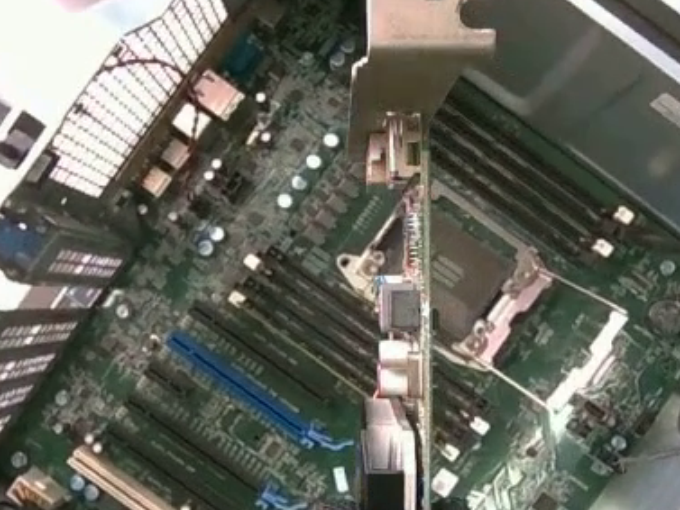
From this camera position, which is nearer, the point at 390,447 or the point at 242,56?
the point at 390,447

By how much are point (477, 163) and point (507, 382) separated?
121mm

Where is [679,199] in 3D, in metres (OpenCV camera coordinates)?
(0.169, -0.028, 0.352)

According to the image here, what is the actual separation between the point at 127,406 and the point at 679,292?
308 millimetres

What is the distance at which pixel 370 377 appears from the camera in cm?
38.2

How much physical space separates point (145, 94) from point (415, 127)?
20.9 cm

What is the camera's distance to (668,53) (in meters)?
0.246

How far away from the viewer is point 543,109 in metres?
0.371

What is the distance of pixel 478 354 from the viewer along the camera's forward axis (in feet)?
1.247

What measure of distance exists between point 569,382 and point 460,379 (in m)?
0.065

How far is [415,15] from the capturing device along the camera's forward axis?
0.127 meters

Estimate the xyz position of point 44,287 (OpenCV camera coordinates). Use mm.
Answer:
(-127, 14, 307)

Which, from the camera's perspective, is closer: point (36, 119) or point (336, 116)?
point (36, 119)

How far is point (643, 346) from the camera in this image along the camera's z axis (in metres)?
0.385

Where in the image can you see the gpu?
(395, 319)

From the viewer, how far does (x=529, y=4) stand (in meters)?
0.276

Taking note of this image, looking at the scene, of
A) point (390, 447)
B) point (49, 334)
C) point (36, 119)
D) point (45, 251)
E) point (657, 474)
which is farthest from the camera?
point (657, 474)

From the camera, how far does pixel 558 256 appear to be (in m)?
0.388
